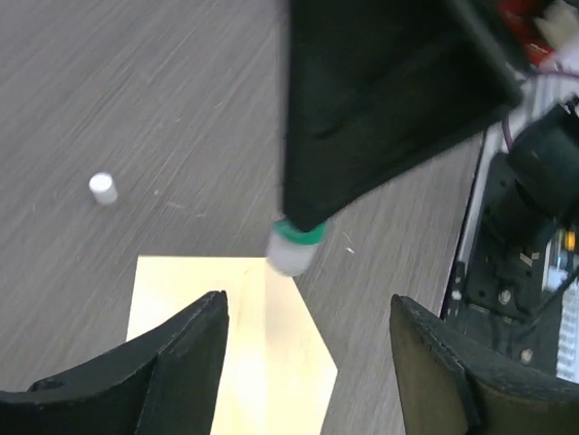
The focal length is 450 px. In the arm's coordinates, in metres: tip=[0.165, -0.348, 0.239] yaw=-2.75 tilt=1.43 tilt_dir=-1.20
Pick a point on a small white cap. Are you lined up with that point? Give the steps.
Small white cap: at (101, 182)
Where the gripper would land if lowered vertically: (267, 428)
Offset right in the picture: about -0.163 m
Offset up in the picture: about 0.199 m
Picture right, in the arm's axes = (cos(yaw), sin(yaw)) = (cos(-2.75), sin(-2.75)) = (-0.924, -0.382)
Picture up, in the arm's axes = (-sin(yaw), cos(yaw)) = (0.382, -0.924)
Move = offset right * picture right + offset up * picture up = -0.163 * (-0.924, -0.382) + 0.199 * (0.382, -0.924) = (0.227, -0.122) m
New position = tip + move = (0.165, -0.348) + (0.227, -0.122) = (0.392, -0.470) m
Length of the move = sqrt(0.227^2 + (-0.122)^2) = 0.258 m
Lined up (within 0.02 m)? 0.258 >= 0.02, so no
